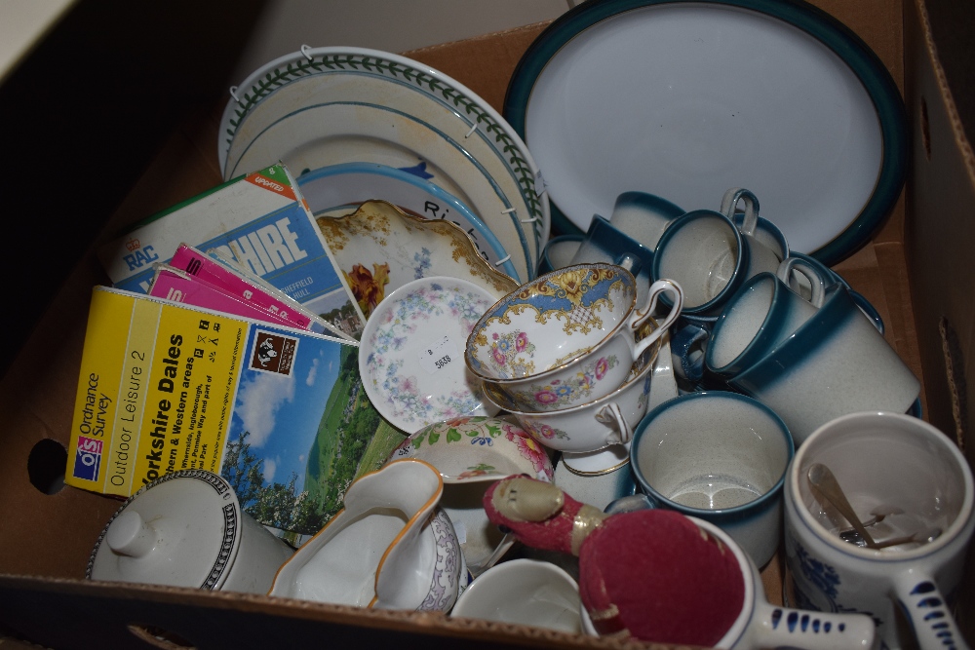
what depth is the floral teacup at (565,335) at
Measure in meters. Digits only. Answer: 0.65
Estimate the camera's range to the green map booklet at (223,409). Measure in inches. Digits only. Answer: 26
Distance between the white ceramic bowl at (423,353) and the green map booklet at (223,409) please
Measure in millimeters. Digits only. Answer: 137
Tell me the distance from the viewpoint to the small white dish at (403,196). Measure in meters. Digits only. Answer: 0.69
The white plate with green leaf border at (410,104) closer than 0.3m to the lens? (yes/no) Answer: no
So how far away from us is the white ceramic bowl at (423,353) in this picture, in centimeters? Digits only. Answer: 70
